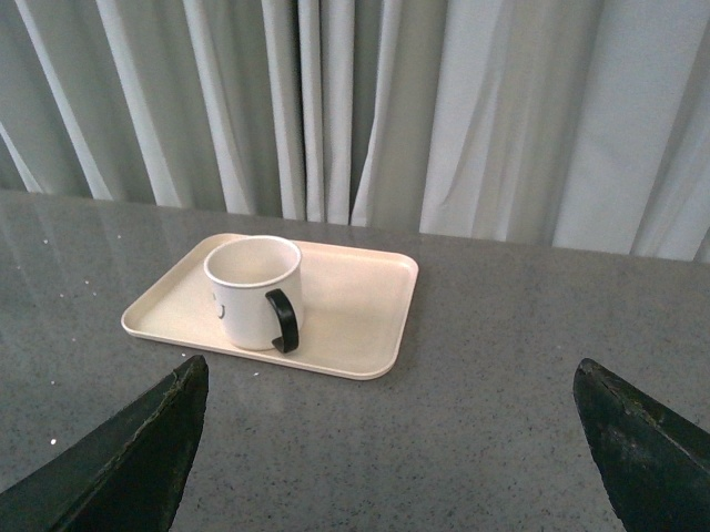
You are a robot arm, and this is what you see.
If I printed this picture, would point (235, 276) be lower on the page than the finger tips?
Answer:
no
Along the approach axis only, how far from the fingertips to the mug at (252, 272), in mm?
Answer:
334 mm
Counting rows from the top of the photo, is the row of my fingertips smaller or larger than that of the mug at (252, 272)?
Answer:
larger
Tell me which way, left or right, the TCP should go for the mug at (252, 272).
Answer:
left
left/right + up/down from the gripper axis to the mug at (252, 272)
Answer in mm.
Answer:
left: 120 mm, then down: 169 mm
